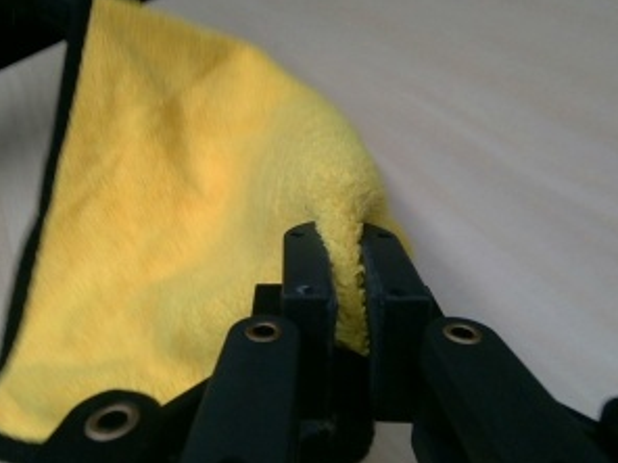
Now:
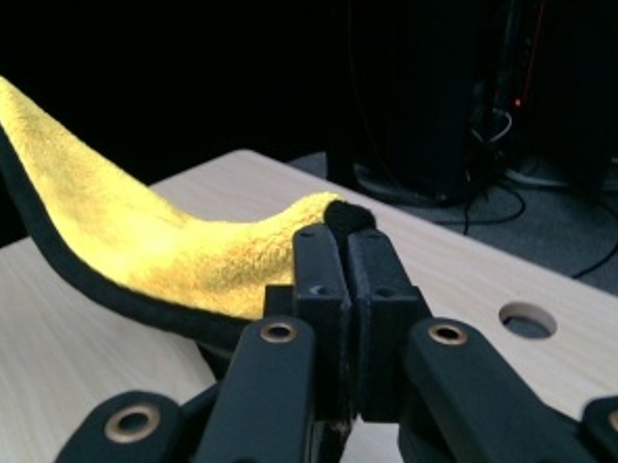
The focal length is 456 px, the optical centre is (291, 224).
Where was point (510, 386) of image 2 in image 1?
on the gripper
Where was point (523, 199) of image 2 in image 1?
out of view
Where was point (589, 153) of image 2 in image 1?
out of view
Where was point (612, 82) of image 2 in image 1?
out of view
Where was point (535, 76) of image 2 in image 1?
out of view
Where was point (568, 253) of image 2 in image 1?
out of view
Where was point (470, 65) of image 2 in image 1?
out of view
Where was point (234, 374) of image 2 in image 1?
on the gripper
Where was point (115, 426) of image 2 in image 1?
on the gripper
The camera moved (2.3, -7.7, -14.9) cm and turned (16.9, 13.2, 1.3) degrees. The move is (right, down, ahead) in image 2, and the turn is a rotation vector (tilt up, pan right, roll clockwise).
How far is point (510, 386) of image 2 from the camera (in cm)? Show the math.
Match in image 1: it moves with the camera, so can't triangulate
Estimated depth ≈ 5.8 cm
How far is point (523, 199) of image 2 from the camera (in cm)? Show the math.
Match in image 1: out of view, so can't triangulate
Estimated depth ≈ 191.4 cm
